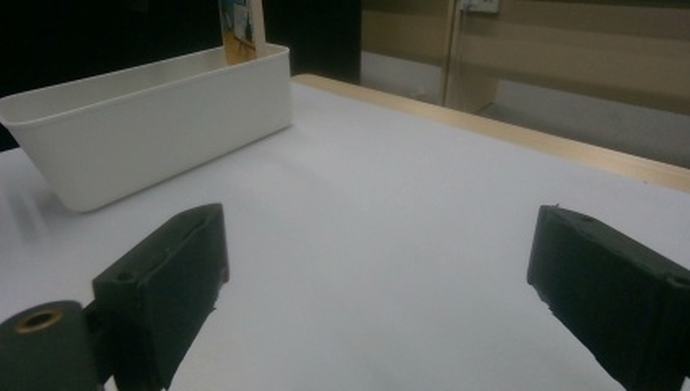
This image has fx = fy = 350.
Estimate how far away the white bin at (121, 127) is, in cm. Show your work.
Real size ≈ 25.4 cm
Edge pixels: (30, 157), (290, 97)
Size in pixels = √((290 − 30)² + (157 − 97)²) = 267 px
Distance = focal length × real size ÷ size in pixels = 350 × 25.4 ÷ 267 = 33.3 cm
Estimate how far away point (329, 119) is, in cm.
47.2
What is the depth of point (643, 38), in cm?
119.1
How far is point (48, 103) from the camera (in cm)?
34.7
